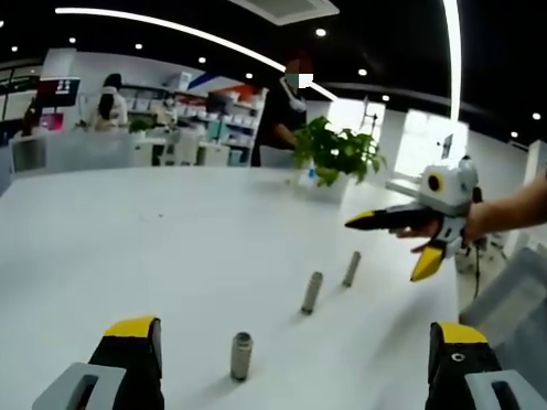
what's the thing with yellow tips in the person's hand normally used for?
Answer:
it's a gripper, used for grabbing and moving objects.
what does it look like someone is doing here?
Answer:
handling small metal cylinders with grippers
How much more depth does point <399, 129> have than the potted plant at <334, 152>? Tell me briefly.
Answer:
332.6 centimeters, approximately.
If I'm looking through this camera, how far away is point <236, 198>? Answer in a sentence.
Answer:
It's roughly 71.9 centimeters from the lens.
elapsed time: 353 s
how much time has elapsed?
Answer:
353 seconds
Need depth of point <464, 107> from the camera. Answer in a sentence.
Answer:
Point <464, 107> sits about 286.4 centimeters away.
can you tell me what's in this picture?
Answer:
a wide-angle view of a white table in a bright office, with a few small metal cylinders standing on it, a leafy green plant, a hand holding a gripper with yellow tips, and people in the background.
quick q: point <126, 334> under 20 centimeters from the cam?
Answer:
yes
